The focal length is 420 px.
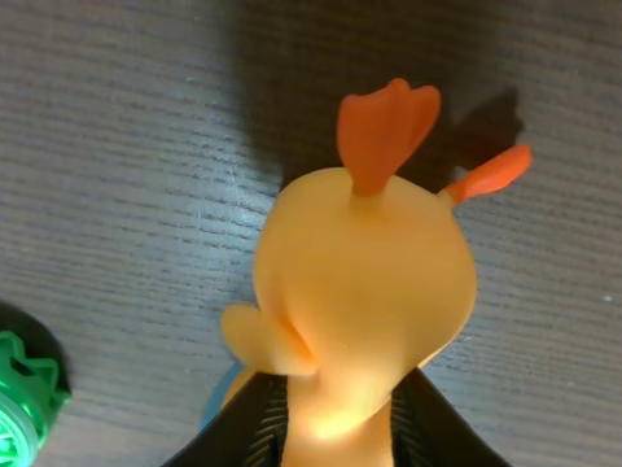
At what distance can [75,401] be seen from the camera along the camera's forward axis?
0.524ft

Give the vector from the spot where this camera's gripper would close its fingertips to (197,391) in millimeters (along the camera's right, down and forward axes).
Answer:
(-45, 23, 58)

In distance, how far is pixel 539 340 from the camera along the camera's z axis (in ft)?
0.440

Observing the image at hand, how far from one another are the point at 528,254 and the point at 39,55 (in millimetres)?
137

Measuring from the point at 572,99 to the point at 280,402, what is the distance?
0.318 ft

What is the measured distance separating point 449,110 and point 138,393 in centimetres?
14.2

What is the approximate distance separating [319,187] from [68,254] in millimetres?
85

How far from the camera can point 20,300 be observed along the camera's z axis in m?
0.138

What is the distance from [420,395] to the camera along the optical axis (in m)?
0.074

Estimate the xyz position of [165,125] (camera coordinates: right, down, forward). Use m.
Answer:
(-0.037, -0.027, 0.108)

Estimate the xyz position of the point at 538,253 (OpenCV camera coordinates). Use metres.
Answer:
(0.066, 0.006, 0.119)

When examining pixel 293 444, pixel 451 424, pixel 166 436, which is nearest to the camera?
pixel 451 424

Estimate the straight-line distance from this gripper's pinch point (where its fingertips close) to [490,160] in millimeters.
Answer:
65

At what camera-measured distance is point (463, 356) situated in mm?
139

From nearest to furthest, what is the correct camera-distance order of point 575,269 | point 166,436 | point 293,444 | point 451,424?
point 451,424 < point 293,444 < point 575,269 < point 166,436

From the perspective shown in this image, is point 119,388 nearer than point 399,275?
No

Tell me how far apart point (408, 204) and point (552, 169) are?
0.052 metres

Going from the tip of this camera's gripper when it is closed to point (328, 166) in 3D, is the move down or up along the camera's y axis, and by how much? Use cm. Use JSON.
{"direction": "up", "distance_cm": 5.1}

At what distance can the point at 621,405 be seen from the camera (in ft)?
0.480

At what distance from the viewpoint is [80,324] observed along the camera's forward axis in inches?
5.56

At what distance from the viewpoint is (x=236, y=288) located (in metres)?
0.131

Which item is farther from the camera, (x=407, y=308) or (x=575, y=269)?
(x=575, y=269)

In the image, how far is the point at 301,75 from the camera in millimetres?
100

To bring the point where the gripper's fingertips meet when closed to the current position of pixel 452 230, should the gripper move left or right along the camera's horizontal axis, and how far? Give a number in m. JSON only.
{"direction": "right", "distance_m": 0.025}

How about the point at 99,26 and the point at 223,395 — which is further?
the point at 223,395

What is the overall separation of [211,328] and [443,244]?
8.7cm

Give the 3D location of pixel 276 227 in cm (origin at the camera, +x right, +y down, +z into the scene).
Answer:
(-0.7, -0.1, 8.9)
